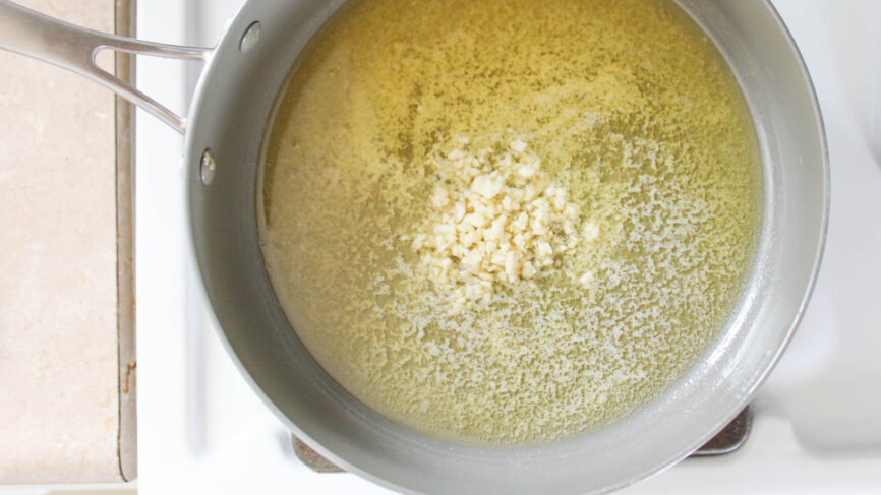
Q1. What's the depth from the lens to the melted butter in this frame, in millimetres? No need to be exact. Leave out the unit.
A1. 452

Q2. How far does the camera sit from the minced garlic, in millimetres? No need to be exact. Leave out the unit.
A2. 443

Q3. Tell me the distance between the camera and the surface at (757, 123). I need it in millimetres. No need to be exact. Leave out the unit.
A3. 463

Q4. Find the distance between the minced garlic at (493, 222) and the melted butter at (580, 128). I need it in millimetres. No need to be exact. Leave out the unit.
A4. 51

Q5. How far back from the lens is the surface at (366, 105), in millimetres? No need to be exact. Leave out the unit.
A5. 456

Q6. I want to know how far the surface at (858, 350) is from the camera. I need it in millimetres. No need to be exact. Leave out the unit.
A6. 461

